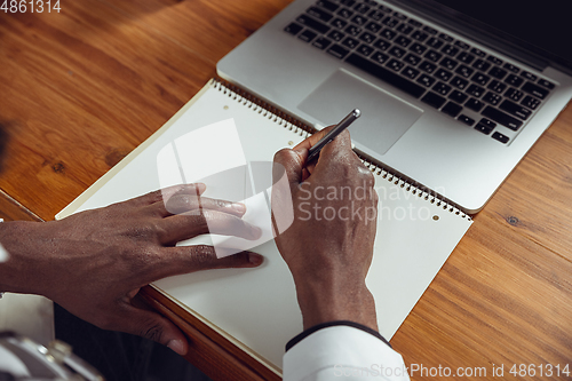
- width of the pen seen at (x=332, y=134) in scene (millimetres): 7
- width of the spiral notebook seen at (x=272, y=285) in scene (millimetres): 311
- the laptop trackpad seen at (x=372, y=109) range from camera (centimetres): 75
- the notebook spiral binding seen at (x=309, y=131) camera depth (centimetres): 74
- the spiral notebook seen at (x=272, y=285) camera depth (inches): 25
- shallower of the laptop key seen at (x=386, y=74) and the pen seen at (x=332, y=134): pen
